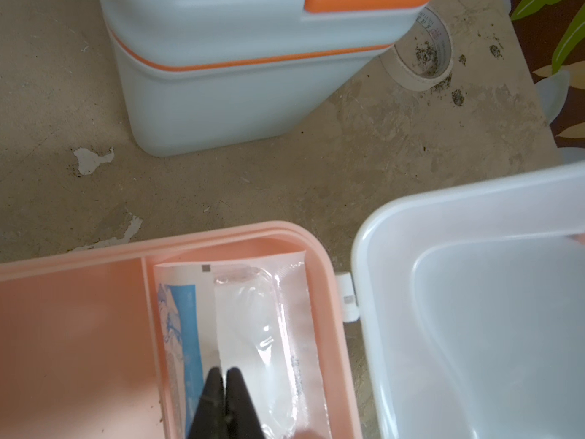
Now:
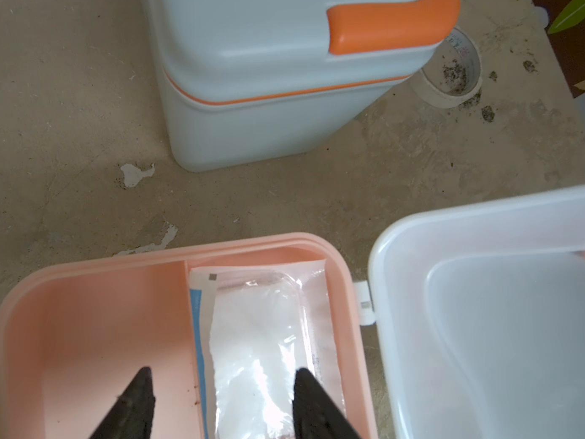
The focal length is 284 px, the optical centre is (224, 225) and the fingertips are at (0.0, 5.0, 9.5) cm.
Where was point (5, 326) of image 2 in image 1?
out of view
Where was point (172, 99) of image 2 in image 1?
[125, 67]
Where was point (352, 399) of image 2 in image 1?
[336, 404]
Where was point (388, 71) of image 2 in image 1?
[369, 37]
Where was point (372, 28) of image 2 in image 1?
out of view
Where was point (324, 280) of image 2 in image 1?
[303, 274]
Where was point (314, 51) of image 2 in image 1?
[288, 6]
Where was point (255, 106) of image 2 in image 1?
[222, 76]
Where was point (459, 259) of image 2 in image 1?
[449, 246]
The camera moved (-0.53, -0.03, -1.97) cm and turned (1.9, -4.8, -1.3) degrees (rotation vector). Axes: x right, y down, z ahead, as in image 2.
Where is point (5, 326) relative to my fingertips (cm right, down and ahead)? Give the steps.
In image 1: out of view, so can't triangulate
Depth ≈ 11.3 cm
Right of the camera ≈ -8.7 cm
Down from the camera ≈ 3.8 cm
Offset = (right, down, depth) - fingertips = (-8.7, 3.8, 11.3) - (0.0, 5.0, 9.5) = (-8.7, -1.2, 1.8) cm
Would the fingertips close on that exact spot? no
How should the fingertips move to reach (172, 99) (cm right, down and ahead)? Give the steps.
In image 1: (125, 67)
Lens distortion: small
With the camera's turn undone = (125, 67) rotated by (-1.9, 4.8, 1.3) degrees = (156, 81)
Shift in y = 81 - 99 = -18 px
Pixels from centre = 81 - 225 = -144 px
Depth = (focal length * move down - pixels from centre * move ahead) / shift = (284 * (-0.03) - (-144) * (-1.97)) / (-18) = (-8.52 - 283.68) / (-18) = -292.2 / (-18) = 16.2 cm
Right of the camera ≈ -3.0 cm
Down from the camera ≈ -6.8 cm
Offset = (right, down, depth) - fingertips = (-3.0, -6.8, 16.2) - (0.0, 5.0, 9.5) = (-3.0, -11.8, 6.7) cm
Would the fingertips close on that exact spot? no
